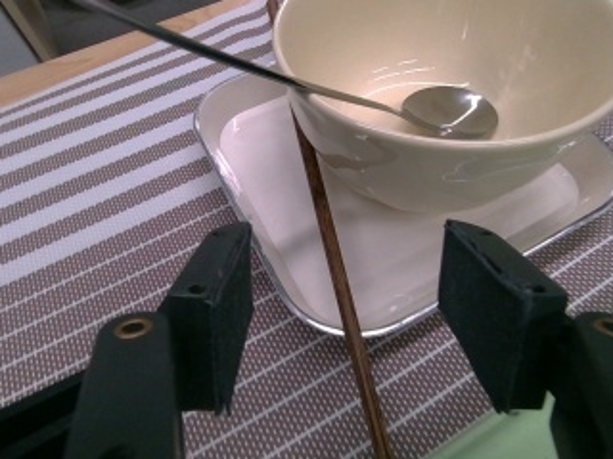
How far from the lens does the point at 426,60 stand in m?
0.195

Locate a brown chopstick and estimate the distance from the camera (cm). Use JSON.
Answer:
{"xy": [330, 234], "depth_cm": 15.5}

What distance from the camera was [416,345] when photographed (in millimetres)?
150

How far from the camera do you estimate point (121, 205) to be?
194 mm

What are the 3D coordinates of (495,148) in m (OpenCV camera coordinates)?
(0.051, -0.022, 0.112)

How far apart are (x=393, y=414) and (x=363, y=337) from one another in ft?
0.092

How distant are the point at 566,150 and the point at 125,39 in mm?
300

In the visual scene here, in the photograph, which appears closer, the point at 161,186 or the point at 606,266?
the point at 606,266

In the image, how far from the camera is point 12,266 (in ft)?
0.587

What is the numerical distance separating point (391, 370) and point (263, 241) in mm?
68

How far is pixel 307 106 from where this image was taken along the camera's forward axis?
129 millimetres

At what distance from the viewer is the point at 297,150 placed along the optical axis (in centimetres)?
20.4

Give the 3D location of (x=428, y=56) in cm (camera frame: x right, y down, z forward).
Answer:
(5.7, -8.2, 19.4)

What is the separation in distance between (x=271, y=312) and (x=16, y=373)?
0.098 meters

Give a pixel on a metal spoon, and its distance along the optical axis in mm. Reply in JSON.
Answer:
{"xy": [445, 108], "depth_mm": 189}

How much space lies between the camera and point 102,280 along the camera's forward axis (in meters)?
0.173

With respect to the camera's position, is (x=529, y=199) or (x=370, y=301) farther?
(x=529, y=199)

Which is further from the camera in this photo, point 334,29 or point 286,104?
point 286,104

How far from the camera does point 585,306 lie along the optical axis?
15.4 cm
